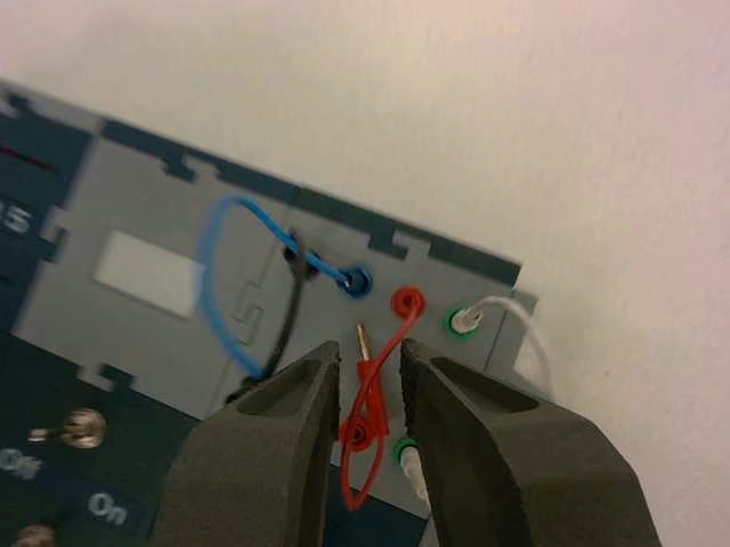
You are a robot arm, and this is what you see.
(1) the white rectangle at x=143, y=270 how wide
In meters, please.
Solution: 0.025 m
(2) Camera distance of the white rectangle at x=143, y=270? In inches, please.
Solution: 8.5 in
